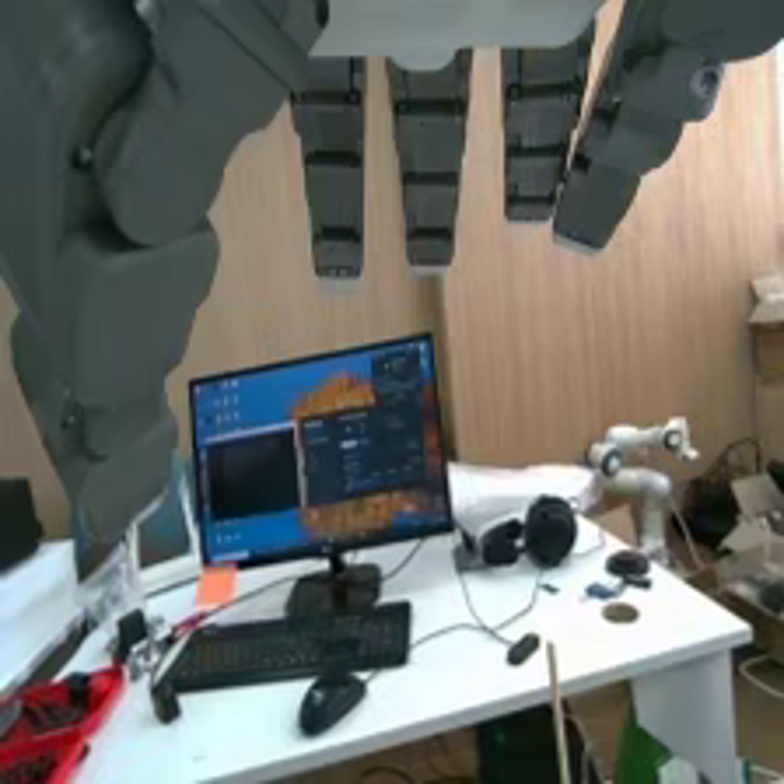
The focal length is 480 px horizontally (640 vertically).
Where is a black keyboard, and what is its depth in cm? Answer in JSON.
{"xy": [264, 652], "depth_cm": 86.5}
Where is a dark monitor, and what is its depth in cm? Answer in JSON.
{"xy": [330, 456], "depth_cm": 104.1}
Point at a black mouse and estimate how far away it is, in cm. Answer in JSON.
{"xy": [334, 694], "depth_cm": 69.9}
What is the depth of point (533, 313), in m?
2.633
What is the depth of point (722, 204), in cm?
284.3
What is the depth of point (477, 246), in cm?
255.5
